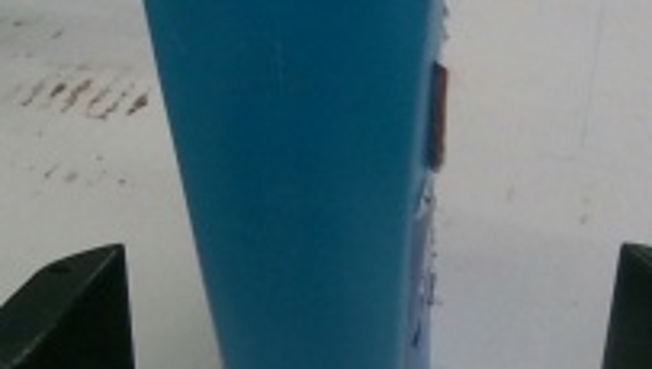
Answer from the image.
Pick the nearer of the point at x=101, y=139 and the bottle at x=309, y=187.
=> The bottle at x=309, y=187.
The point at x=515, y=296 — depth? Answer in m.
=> 0.219 m.
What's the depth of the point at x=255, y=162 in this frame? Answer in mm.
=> 101 mm.
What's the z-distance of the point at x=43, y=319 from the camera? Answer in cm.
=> 7.6 cm.
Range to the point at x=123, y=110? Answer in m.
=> 0.315 m.
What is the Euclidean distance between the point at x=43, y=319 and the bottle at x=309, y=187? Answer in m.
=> 0.042 m.
